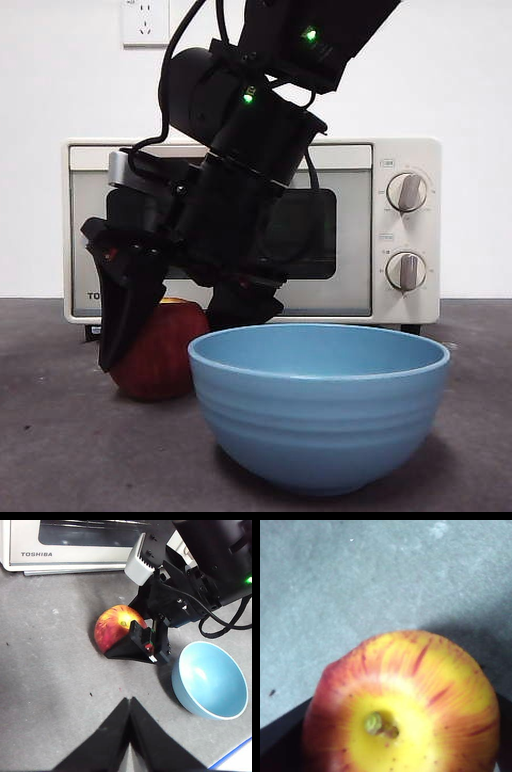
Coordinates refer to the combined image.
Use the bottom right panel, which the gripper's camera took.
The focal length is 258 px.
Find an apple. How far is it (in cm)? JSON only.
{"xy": [406, 709], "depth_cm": 7.4}
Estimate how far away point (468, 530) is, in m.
0.14
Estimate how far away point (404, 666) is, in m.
0.07
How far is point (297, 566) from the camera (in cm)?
15.4
